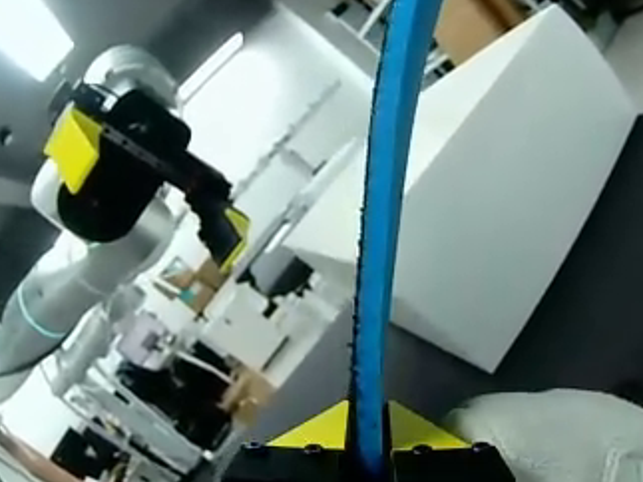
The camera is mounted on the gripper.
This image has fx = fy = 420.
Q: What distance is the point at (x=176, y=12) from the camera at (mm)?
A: The depth is 4251 mm.
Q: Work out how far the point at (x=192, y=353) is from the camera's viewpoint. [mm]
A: Its depth is about 4249 mm.
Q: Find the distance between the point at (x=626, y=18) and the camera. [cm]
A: It's about 233.2 cm away.
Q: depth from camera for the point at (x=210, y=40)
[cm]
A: Approximately 439.5 cm.
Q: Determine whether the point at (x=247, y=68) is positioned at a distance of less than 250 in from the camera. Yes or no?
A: yes
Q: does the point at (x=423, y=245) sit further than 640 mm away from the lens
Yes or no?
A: no
